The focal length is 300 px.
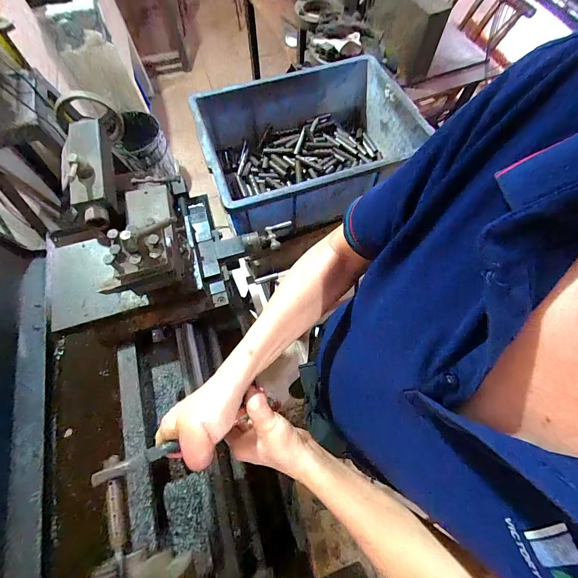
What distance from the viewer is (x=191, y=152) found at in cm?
191.7

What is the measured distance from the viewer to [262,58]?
144.0cm

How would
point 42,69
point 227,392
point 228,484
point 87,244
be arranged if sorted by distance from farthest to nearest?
point 42,69, point 87,244, point 228,484, point 227,392

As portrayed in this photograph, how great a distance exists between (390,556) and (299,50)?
1388 mm

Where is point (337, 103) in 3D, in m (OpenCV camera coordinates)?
(0.139, -0.534, 0.845)

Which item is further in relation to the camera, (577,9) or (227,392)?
(577,9)

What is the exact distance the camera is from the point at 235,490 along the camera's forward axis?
0.461 metres

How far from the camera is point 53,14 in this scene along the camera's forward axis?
1.172 metres

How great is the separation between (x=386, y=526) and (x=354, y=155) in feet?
2.615

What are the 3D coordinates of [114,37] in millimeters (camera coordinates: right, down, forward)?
(-947, -1369, 1629)

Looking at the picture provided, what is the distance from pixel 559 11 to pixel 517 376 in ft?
7.021

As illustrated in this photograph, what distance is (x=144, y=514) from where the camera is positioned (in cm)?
41.4

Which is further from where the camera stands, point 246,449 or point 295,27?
point 295,27

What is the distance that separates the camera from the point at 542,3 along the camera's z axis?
129.5 centimetres

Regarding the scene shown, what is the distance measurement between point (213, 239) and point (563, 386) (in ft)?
1.643

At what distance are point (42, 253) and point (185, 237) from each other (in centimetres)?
48.8

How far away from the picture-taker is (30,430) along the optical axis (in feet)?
1.957

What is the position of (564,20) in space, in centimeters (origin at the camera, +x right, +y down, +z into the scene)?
(134.8, -131.5, 140.3)

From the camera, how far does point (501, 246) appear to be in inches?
5.63

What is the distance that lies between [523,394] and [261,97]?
832mm

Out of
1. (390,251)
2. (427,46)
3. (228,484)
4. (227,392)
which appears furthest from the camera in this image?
(427,46)

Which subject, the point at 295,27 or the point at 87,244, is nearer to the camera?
the point at 87,244

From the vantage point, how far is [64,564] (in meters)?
0.560
